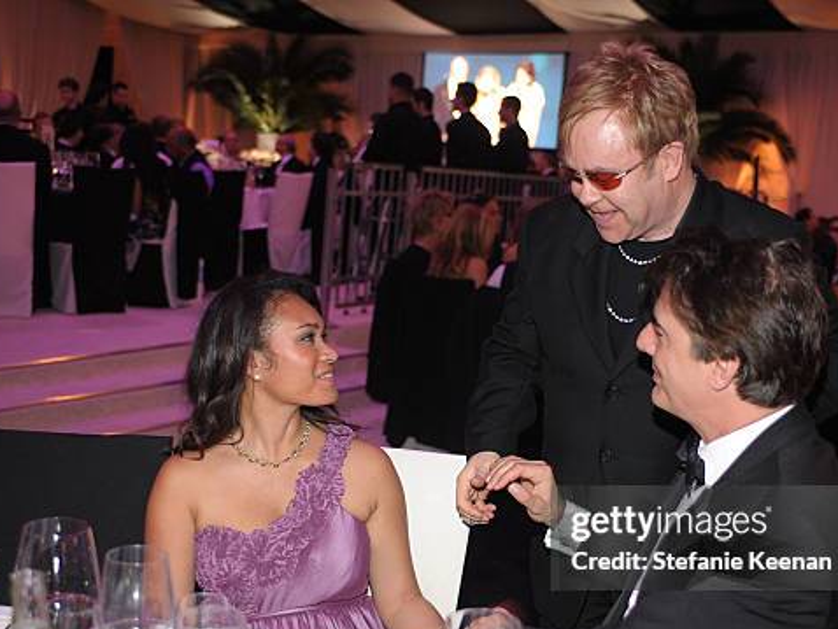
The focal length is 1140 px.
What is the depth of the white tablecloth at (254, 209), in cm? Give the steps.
Edges: (258, 187), (253, 230)
Actual size ≈ 37.3 cm
Size in the image = √((258 - 253)² + (230 - 187)²) = 43 px
Distance from the camera = focal length · actual size / size in the image = 1140 · 37.3 / 43 = 988.9 cm
